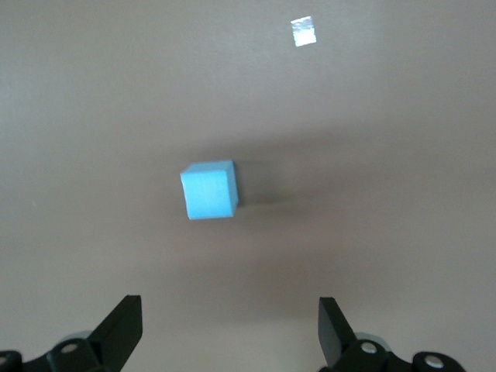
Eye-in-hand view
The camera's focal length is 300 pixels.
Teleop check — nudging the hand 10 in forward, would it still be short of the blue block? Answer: no
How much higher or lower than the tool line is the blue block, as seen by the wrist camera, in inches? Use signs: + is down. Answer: -2.0
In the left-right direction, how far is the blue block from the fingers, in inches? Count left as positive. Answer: 1.6
